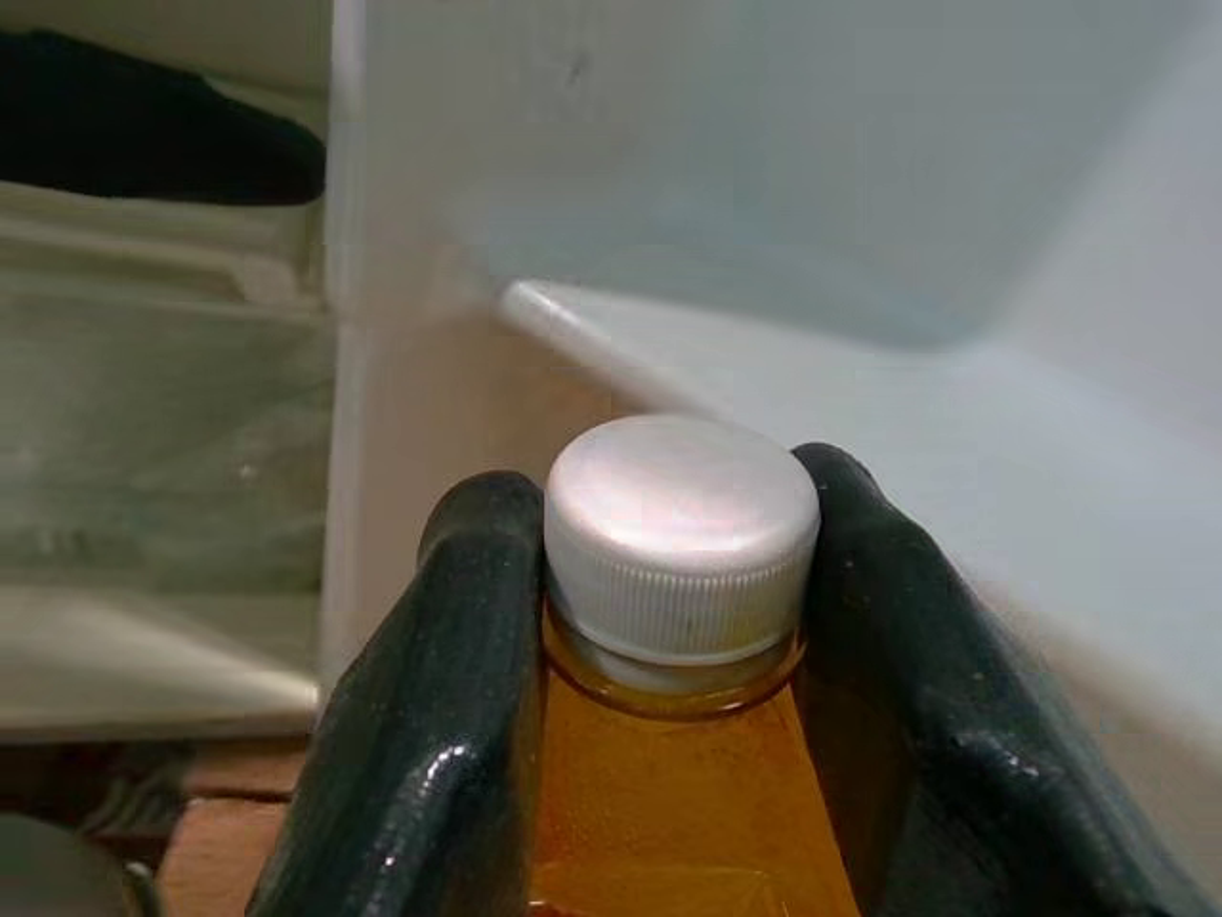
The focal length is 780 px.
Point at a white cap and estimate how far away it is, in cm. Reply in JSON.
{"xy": [678, 526], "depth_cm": 7.1}
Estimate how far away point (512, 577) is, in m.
0.07
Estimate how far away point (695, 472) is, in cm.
7.9
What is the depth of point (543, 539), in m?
0.08
